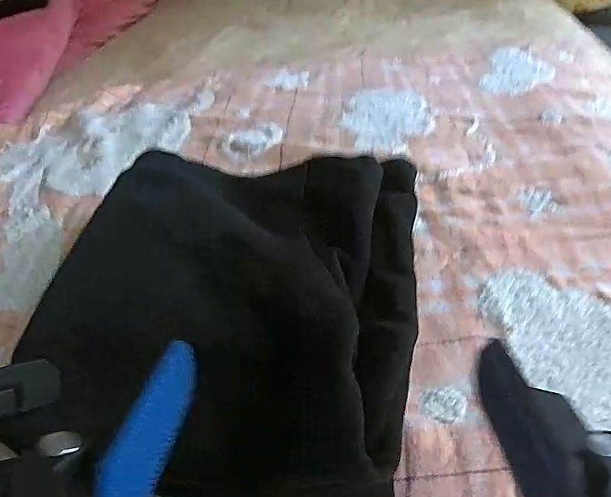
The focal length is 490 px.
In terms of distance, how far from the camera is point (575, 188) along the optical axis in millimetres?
314

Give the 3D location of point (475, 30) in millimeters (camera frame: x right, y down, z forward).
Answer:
(257, -330, 649)

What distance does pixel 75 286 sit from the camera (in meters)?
0.235

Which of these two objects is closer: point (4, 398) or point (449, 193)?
point (4, 398)

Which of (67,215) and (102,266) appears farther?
(67,215)

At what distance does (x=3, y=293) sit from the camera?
0.343 metres

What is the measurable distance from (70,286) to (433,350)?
7.55 inches

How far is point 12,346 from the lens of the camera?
29.5 cm

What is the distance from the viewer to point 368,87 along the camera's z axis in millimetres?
527

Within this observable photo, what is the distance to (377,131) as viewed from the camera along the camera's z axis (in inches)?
17.01

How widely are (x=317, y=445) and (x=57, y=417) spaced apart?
0.386ft

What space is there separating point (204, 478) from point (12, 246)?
332 mm

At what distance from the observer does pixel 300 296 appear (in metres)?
0.196

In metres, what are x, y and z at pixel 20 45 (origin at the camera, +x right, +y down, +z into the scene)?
(-0.539, -0.368, 0.732)

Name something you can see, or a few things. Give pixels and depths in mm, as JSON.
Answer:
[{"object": "garment", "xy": [251, 329], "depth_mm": 197}]

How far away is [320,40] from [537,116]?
43.1 cm

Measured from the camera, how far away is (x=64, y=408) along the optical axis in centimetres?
18.9

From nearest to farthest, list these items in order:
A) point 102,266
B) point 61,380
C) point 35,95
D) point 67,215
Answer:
point 61,380 < point 102,266 < point 67,215 < point 35,95
